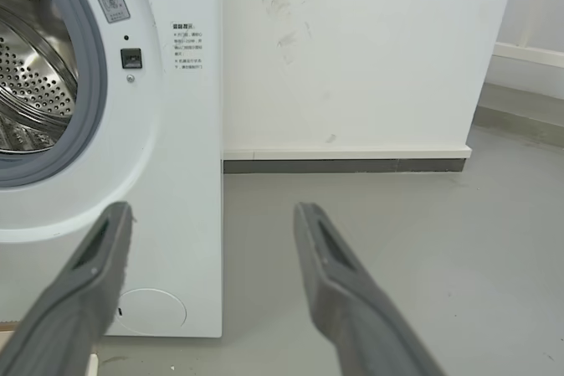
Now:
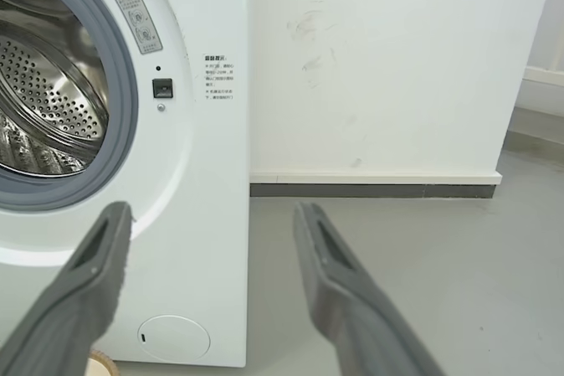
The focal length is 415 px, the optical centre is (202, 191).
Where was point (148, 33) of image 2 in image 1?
[115, 1]
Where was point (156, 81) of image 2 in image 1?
[124, 51]
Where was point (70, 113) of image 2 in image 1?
[42, 90]
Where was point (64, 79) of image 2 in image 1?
[34, 55]
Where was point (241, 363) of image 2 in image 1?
[217, 333]
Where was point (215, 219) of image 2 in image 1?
[188, 192]
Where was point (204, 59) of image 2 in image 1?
[172, 28]
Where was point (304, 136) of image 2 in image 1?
[279, 113]
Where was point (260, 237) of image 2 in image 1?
[237, 213]
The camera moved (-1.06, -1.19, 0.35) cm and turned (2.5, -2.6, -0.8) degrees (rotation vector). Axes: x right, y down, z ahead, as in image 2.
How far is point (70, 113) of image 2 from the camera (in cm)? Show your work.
Match in image 1: (42, 90)
Lens distortion: small
With the camera's turn undone = (42, 90) rotated by (-2.5, 2.6, 0.8) degrees = (66, 108)
Shift in y = 108 - 113 = -5 px, too small to triangulate
Depth by eye ≈ 88.3 cm
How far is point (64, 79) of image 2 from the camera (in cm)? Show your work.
Match in image 1: (34, 55)
Lens distortion: small
With the camera's turn undone = (34, 55) rotated by (-2.5, 2.6, 0.8) degrees = (59, 75)
Shift in x = 59 - 64 = -5 px, too small to triangulate
Depth by eye ≈ 85.0 cm
